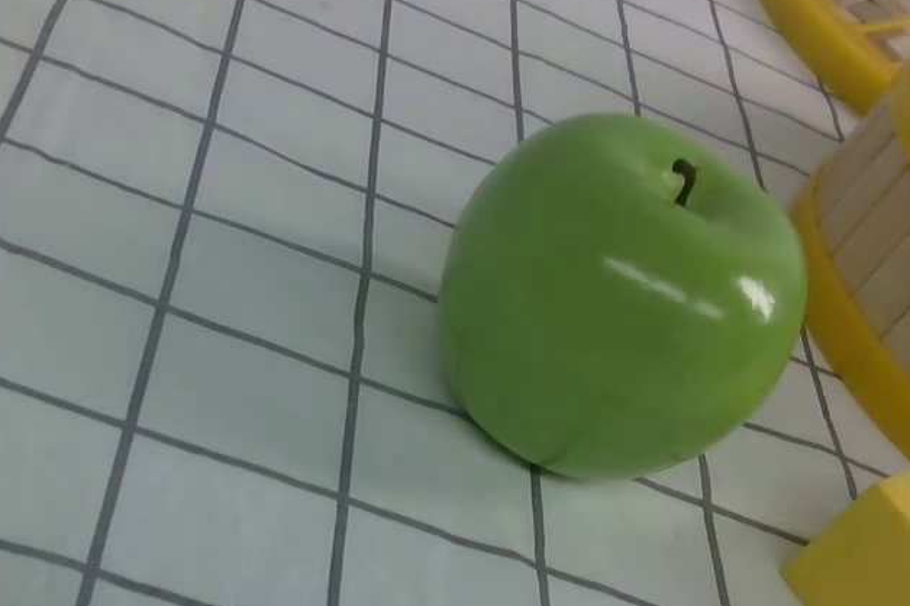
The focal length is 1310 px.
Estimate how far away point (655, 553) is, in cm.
31.3
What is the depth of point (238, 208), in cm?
33.8
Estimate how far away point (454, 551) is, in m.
0.287
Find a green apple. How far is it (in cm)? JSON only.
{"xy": [622, 286], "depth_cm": 27.0}
